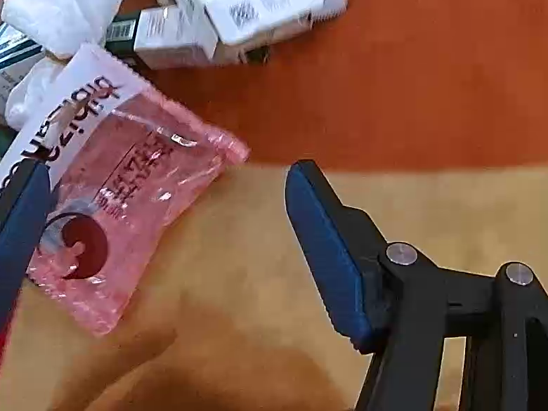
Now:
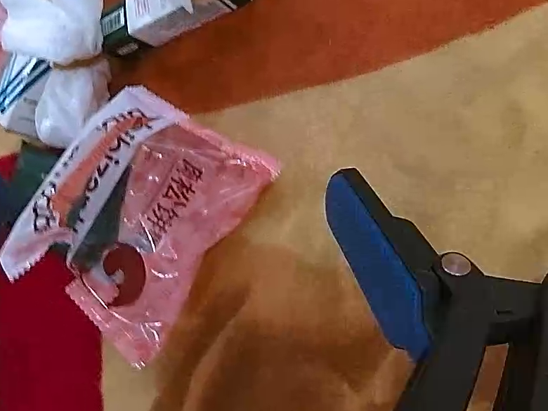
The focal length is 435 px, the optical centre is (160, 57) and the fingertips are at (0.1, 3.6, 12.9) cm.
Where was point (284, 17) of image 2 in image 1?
[290, 89]
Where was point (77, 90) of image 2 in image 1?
[61, 85]
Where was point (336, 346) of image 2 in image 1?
out of view
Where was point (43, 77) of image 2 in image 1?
[29, 58]
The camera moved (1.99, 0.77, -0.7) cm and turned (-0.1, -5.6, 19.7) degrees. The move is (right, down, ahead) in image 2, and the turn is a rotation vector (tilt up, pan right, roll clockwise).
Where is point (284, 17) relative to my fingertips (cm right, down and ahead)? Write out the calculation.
Same point in image 1: (290, 89)
Lens distortion: small
With the camera's turn undone = (290, 89) rotated by (0.1, 5.6, -19.7) degrees = (340, 35)
Parallax in x = 340 − 284 = 56 px
Pixels from centre = 340 − 160 = 180 px
Depth = (focal length × move right − pixels from centre × move ahead) / parallax = (435 × 1.99 − 180 × (-0.7)) / 56 = (865.65 − (-126)) / 56 = 991.65 / 56 = 17.7 cm
Right of the camera ≈ 5.2 cm
Down from the camera ≈ -1.7 cm
From the fingertips = (right, down, depth) − fingertips = (5.2, -1.7, 17.7) − (0.1, 3.6, 12.9) = (5.1, -5.3, 4.8) cm
Between the fingers? no
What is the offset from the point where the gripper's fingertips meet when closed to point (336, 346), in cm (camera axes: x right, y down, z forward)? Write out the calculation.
Same point in image 1: out of view, so can't triangulate
Depth by eye ≈ 11.1 cm
Right of the camera ≈ 5.8 cm
Down from the camera ≈ 9.5 cm
From the fingertips = (right, down, depth) − fingertips = (5.8, 9.5, 11.1) − (0.1, 3.6, 12.9) = (5.7, 5.9, -1.8) cm
Between the fingers? no
